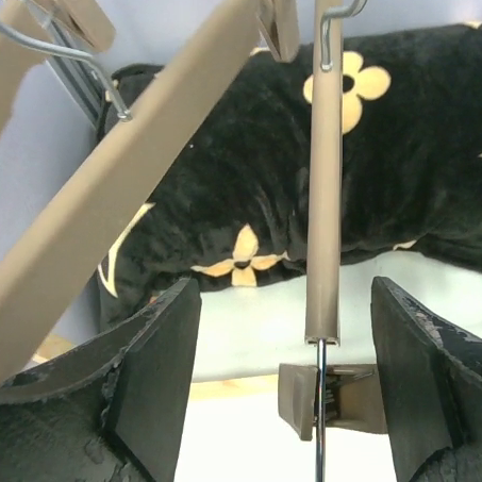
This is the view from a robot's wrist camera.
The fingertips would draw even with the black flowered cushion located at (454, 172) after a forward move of 296 millimetres.
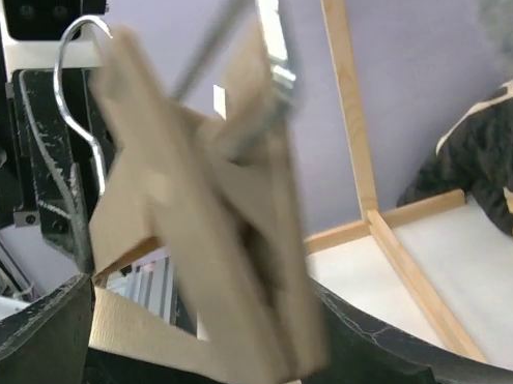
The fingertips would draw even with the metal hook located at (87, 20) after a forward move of 172 millimetres.
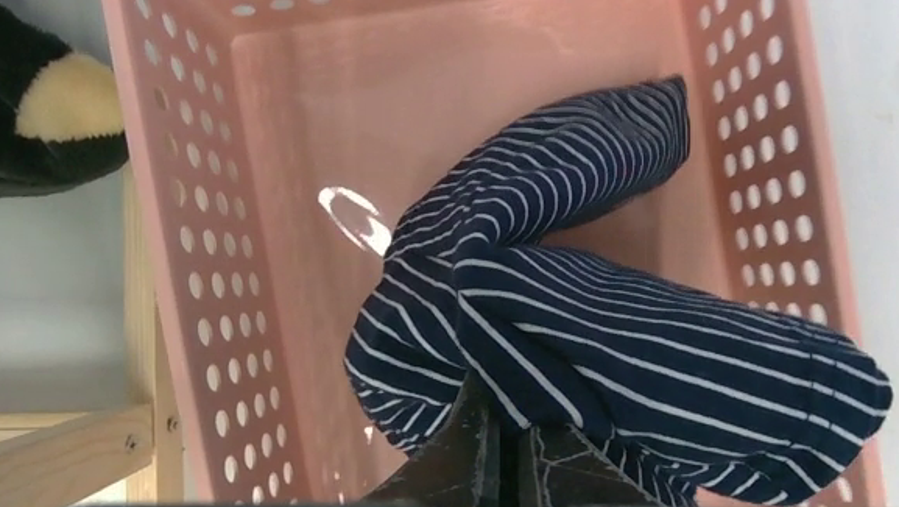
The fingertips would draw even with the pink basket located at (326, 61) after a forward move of 172 millimetres.
